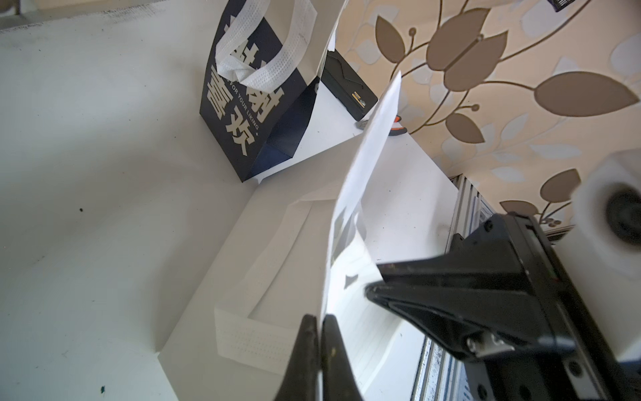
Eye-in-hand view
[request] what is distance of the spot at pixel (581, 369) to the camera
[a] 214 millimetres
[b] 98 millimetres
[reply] b
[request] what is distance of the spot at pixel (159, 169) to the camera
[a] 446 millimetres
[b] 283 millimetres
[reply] b
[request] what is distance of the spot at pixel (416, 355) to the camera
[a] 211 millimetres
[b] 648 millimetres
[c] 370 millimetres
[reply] c
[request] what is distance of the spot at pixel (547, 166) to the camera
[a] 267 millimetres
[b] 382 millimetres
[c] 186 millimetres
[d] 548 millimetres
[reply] d
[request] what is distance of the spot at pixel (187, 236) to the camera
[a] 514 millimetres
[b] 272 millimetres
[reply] b
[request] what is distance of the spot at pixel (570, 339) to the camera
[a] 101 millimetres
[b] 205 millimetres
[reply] a
